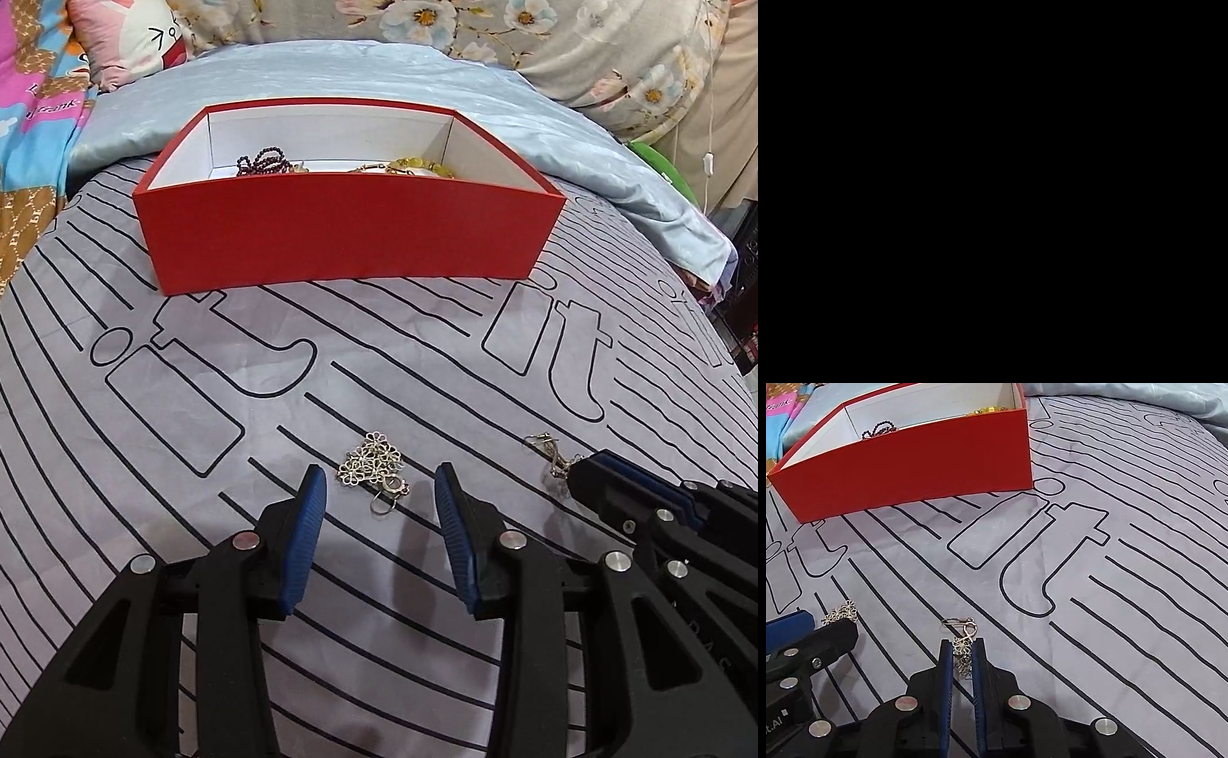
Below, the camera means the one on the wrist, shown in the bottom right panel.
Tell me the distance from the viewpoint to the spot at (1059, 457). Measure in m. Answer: 0.230 m
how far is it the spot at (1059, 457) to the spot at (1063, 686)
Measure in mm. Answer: 189 mm
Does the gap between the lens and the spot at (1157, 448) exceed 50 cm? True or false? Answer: False
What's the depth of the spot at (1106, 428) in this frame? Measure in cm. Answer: 25.8 cm
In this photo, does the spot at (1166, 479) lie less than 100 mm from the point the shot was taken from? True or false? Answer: False
